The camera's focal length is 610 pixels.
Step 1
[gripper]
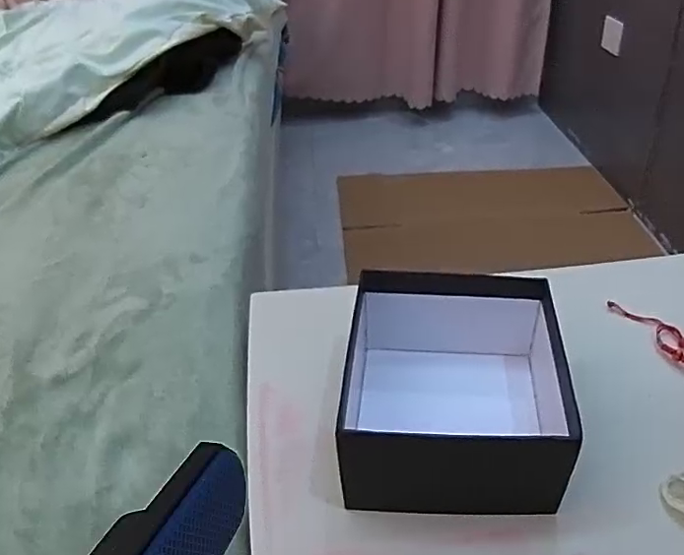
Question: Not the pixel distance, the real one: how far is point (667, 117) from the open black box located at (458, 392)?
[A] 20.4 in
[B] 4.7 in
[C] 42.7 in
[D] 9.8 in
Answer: [C] 42.7 in

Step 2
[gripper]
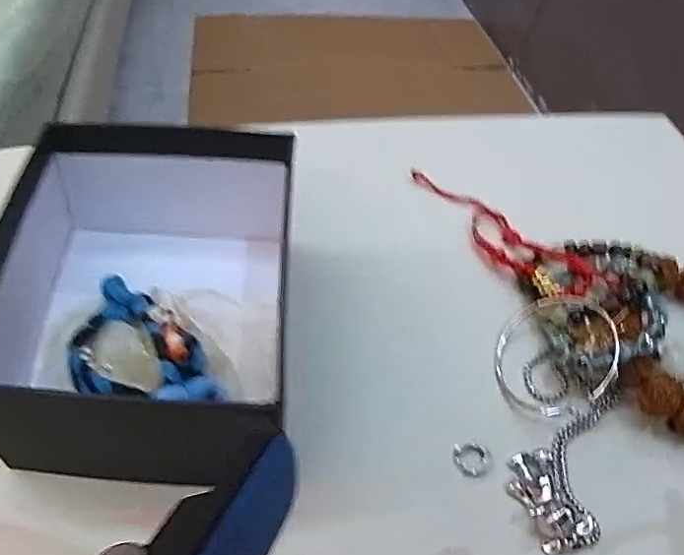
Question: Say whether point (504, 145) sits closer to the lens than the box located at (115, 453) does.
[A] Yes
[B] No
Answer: [B] No

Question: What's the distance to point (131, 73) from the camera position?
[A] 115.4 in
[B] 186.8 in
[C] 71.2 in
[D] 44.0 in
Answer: [D] 44.0 in

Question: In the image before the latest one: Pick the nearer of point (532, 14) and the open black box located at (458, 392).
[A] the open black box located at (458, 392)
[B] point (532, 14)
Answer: [A] the open black box located at (458, 392)

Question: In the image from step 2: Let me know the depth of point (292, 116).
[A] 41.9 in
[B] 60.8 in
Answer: [A] 41.9 in

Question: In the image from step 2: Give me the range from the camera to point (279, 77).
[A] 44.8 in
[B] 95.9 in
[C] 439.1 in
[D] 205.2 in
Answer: [A] 44.8 in

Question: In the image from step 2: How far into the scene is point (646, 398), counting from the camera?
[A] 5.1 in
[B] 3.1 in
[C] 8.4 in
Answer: [C] 8.4 in

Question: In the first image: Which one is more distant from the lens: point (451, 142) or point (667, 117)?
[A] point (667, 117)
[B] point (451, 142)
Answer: [B] point (451, 142)

